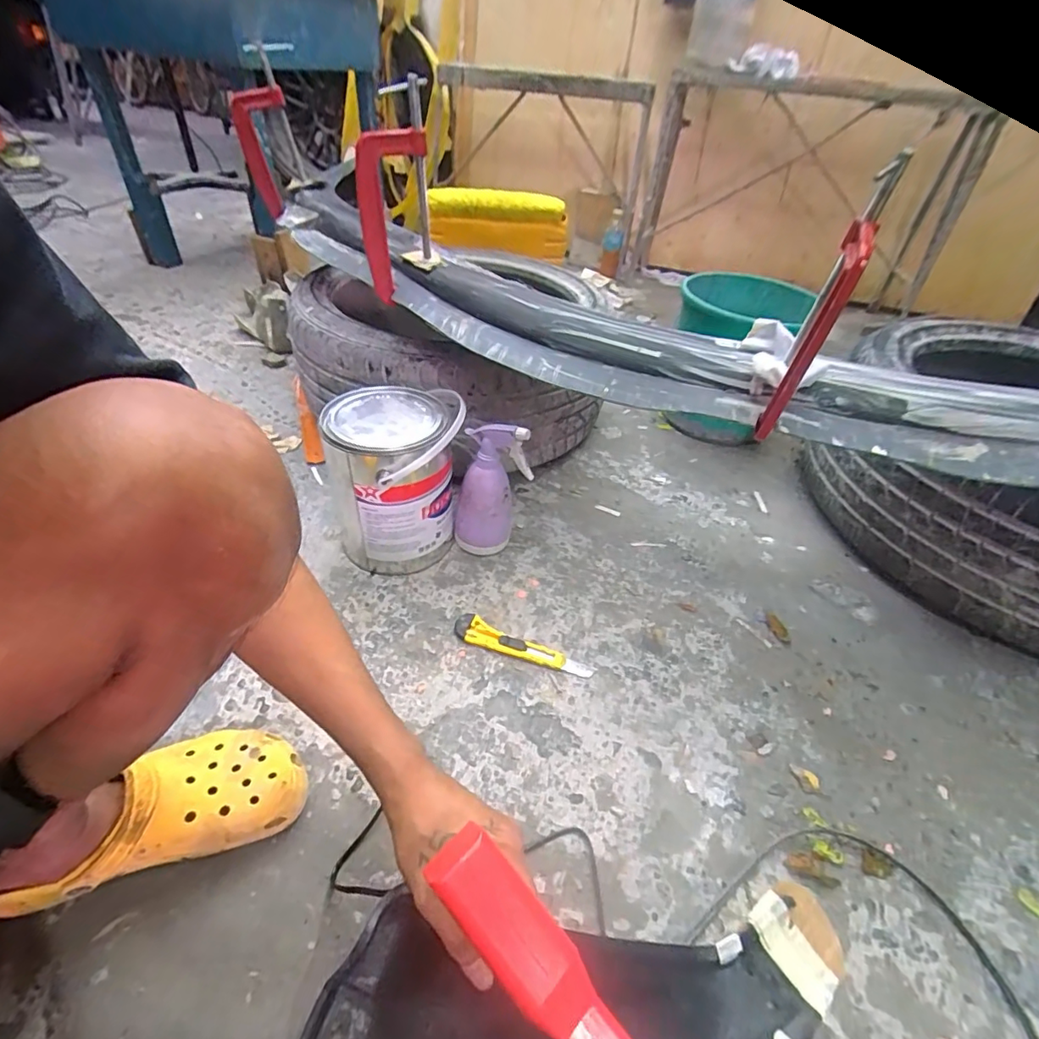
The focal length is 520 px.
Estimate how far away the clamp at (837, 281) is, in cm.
48.9
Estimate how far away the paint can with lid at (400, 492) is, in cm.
71.9
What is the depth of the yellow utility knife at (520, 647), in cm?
65.5
